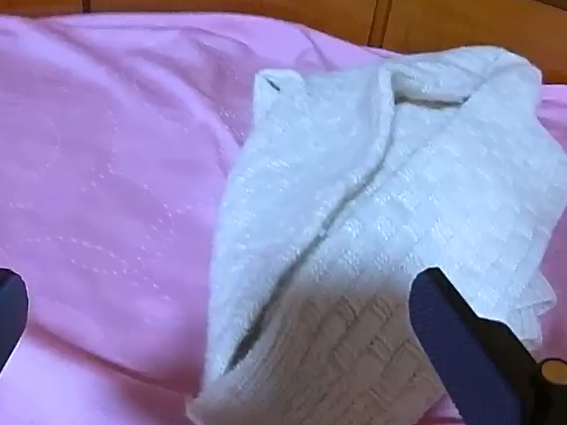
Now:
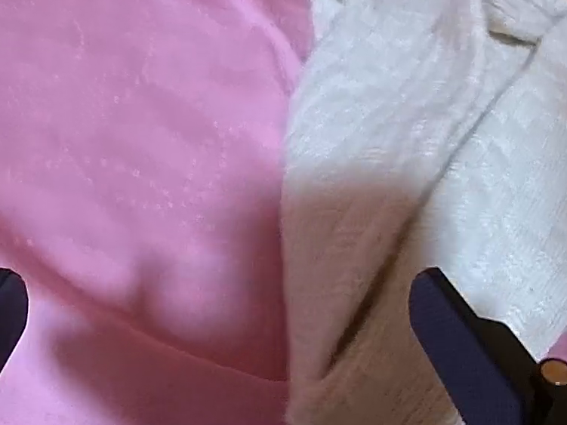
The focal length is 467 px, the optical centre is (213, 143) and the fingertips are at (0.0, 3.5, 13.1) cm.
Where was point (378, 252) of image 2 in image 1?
[266, 294]
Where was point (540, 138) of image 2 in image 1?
[452, 190]
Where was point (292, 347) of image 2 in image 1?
[206, 367]
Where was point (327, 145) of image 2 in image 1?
[249, 215]
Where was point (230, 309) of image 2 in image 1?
[169, 345]
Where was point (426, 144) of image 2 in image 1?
[319, 206]
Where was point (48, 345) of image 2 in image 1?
[26, 372]
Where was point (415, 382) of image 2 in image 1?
[305, 393]
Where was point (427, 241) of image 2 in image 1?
[313, 284]
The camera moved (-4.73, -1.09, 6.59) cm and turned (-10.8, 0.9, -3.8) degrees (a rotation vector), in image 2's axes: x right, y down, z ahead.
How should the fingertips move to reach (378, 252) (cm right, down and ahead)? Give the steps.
Match in image 1: (266, 294)
Lens distortion: significant, but it mostly cancels in the depth
Corrected for the turn = (266, 294) rotated by (10.8, -0.9, 3.8) degrees = (250, 204)
Parallax in x = 250 − 378 = -128 px
Pixels from centre = 250 − 213 = 37 px
Depth = (focal length × move right − pixels from centre × move ahead) / parallax = (467 × (-4.73) − 37 × 6.59) / (-128) = (-2208.91 − 243.83) / (-128) = -2452.74 / (-128) = 19.2 cm
Right of the camera ≈ 7.2 cm
Down from the camera ≈ 4.7 cm
From the fingertips = (right, down, depth) − fingertips = (7.2, 4.7, 19.2) − (0.0, 3.5, 13.1) = (7.2, 1.2, 6.1) cm
Would closing now pinch that exact spot? no
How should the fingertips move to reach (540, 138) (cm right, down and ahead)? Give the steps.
Match in image 1: (452, 190)
Lens distortion: too large to triangulate
Estimated depth ≈ 26.4 cm
Right of the camera ≈ 22.5 cm
Down from the camera ≈ -0.4 cm
From the fingertips = (right, down, depth) − fingertips = (22.5, -0.4, 26.4) − (0.0, 3.5, 13.1) = (22.5, -3.9, 13.3) cm
Would closing now pinch that exact spot? no
